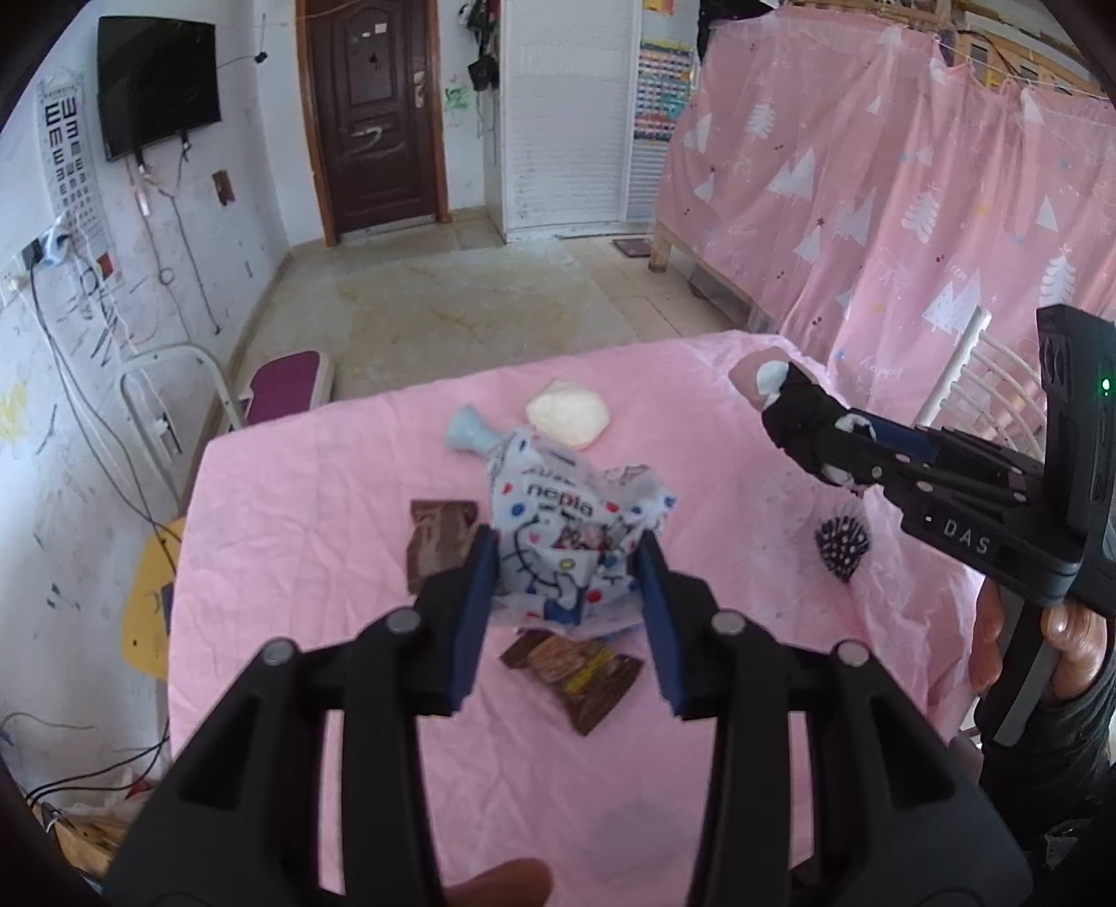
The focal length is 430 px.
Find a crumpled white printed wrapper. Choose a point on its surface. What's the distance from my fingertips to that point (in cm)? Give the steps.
Where the fingertips would meet: pixel (563, 552), depth: about 13.1 cm
Crumpled white printed wrapper: pixel (566, 531), depth: about 10.9 cm
Ahead = object depth - fingertip depth = 10.9 - 13.1 = -2.2 cm
Right of the fingertips: about 0.1 cm
Down from the fingertips: about -1.1 cm
Straight-line distance = sqrt(ahead^2 + right^2 + down^2) = sqrt((-2.2)^2 + 0.1^2 + (-1.1)^2) = 2.5 cm
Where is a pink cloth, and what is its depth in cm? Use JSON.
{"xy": [314, 489], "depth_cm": 26.5}
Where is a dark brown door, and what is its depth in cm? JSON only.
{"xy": [374, 112], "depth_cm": 193.9}
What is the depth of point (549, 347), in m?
1.650
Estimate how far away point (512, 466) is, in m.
0.116
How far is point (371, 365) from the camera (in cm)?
155.6
